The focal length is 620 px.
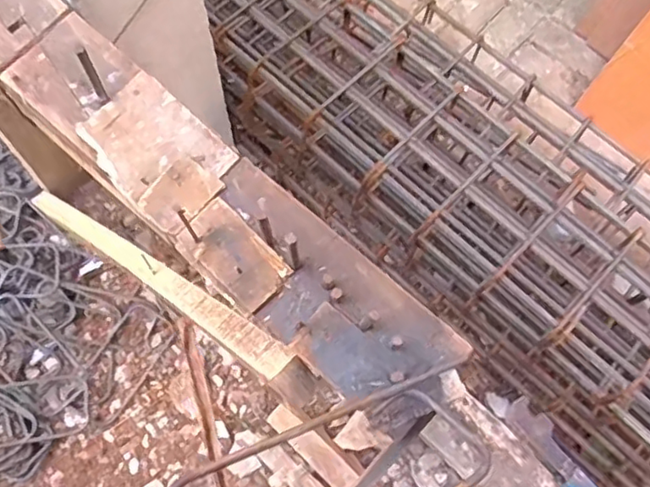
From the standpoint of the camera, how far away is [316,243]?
650mm

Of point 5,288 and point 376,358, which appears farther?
point 5,288

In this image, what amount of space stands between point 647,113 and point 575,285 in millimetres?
777

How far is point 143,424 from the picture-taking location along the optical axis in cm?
133.2

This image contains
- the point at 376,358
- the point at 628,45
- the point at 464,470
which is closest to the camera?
the point at 376,358

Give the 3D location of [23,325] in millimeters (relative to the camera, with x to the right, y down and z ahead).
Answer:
(-657, 178, 1363)

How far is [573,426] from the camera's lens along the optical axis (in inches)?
45.94

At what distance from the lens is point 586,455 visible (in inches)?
48.69

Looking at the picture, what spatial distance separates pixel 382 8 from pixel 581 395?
99.8 cm

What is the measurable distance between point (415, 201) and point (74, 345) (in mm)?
820

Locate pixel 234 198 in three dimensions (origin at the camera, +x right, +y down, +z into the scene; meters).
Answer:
(-0.096, -0.048, 0.661)

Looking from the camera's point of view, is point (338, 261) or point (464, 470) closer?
point (338, 261)

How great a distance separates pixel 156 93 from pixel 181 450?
0.88 m

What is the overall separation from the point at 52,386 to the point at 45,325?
135mm

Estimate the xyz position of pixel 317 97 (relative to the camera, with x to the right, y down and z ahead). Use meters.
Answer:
(-0.015, -0.301, 1.281)

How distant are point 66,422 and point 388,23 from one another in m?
1.19

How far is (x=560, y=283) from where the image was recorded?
108.1cm

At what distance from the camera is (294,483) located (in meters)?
1.26

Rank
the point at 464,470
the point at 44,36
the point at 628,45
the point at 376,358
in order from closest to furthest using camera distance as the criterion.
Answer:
the point at 376,358
the point at 44,36
the point at 464,470
the point at 628,45

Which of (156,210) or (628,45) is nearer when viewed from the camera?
(156,210)

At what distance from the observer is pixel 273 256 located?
25.13 inches

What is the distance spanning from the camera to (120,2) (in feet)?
2.65

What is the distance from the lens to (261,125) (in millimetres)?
1303
